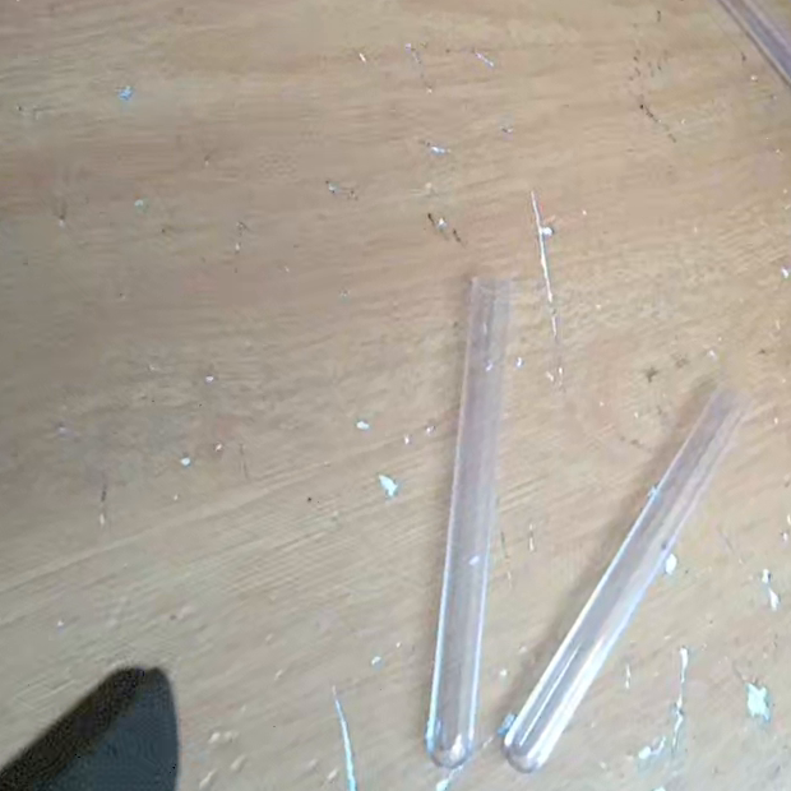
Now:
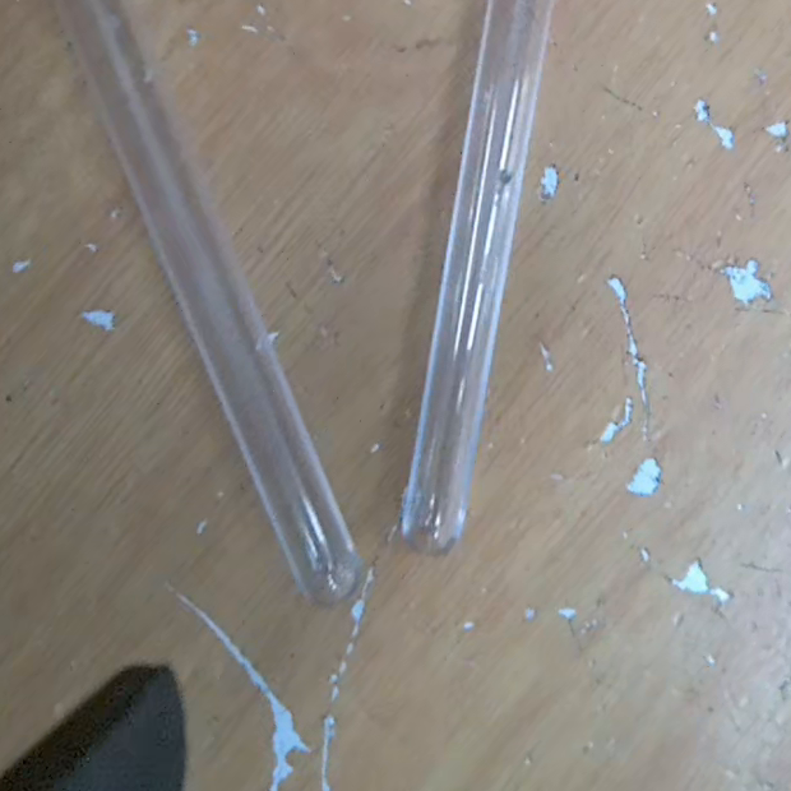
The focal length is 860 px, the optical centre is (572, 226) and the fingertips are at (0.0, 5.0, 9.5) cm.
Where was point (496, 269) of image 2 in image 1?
[631, 599]
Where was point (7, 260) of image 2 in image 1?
[356, 417]
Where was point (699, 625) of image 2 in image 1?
out of view
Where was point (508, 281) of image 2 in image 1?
[633, 611]
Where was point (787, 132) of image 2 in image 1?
out of view
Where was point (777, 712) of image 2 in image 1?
out of view
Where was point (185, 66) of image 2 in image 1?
[507, 374]
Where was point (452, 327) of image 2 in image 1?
[592, 619]
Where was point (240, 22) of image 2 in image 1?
[546, 370]
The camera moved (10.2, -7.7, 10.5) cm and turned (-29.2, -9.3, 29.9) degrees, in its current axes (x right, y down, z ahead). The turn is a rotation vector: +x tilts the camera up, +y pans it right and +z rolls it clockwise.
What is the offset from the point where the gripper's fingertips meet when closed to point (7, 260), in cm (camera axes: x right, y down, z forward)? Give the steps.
Same point in image 1: (356, 417)
Lens distortion: small
Corrected for the turn = (356, 417) rotated by (29.2, 9.3, -29.9) degrees = (505, 34)
Disparity in x = 505 - 7 = 498 px
Pixels from centre = 505 - 572 = -67 px
Depth = (focal length × move right - pixels from centre × move ahead) / disparity = (860 × 10.2 - (-67) × 10.5) / 498 = (8772 - (-703.5)) / 498 = 9475.5 / 498 = 19.0 cm
Right of the camera = (x - centre x) × depth / focal length = (7 - 572) × 19.0 / 860 = -12.5 cm
Down from the camera = (y - centre y) × depth / focal length = (260 - 226) × 19.0 / 860 = 0.8 cm
From the fingertips = (right, down, depth) - fingertips = (-12.5, 0.8, 19.0) - (0.0, 5.0, 9.5) = (-12.5, -4.2, 9.5) cm
Between the fingers? no
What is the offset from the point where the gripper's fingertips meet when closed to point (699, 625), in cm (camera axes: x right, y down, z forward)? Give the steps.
Same point in image 1: out of view, so can't triangulate
Depth by eye ≈ 20.4 cm
Right of the camera ≈ 3.0 cm
Down from the camera ≈ 8.9 cm
From the fingertips = (right, down, depth) - fingertips = (3.0, 8.9, 20.4) - (0.0, 5.0, 9.5) = (3.0, 3.9, 10.9) cm
Between the fingers? no
